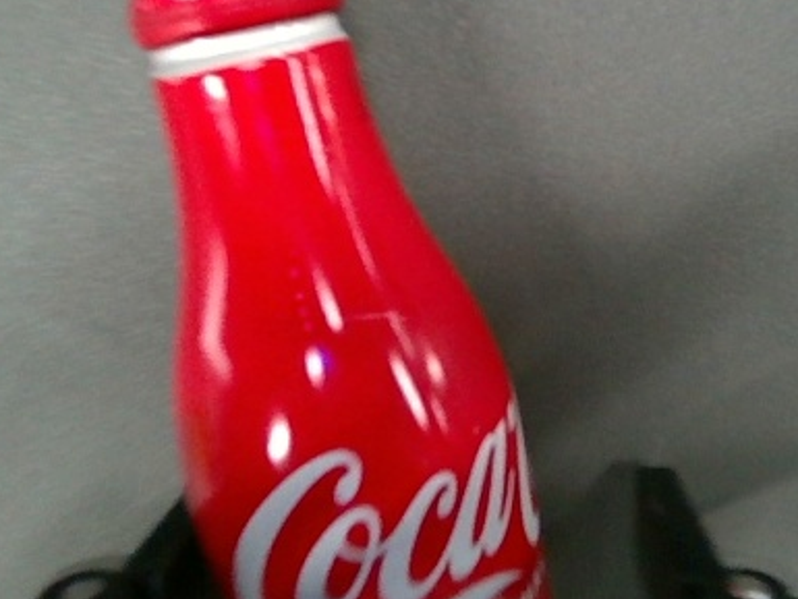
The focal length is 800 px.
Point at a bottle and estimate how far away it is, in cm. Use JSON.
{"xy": [336, 365], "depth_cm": 9.9}
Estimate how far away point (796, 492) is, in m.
0.149
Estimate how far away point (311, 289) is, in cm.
9.9
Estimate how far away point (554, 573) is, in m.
0.156
